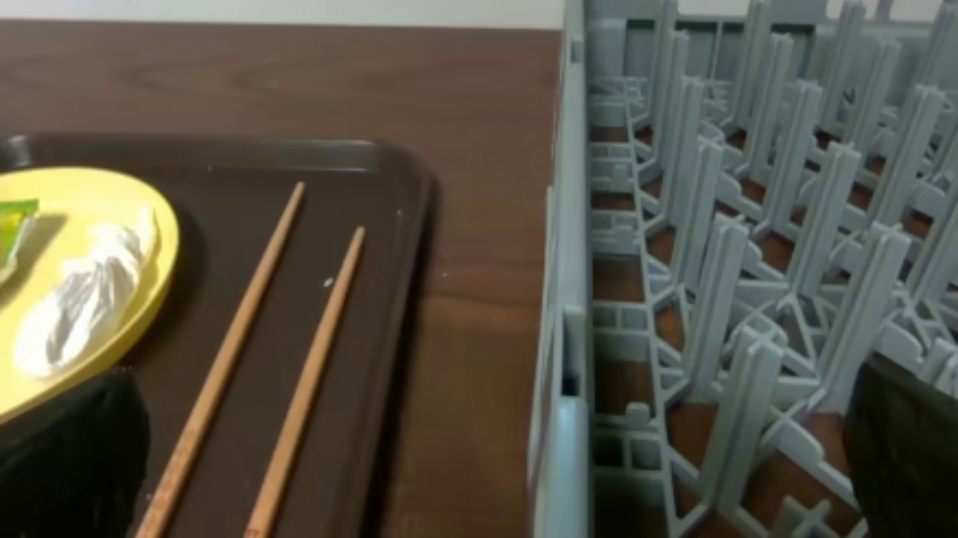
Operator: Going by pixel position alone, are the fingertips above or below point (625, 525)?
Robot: above
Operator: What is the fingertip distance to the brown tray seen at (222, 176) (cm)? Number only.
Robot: 36.5
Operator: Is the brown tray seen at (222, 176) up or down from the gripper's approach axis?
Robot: down
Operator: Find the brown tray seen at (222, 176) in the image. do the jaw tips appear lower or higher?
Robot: lower
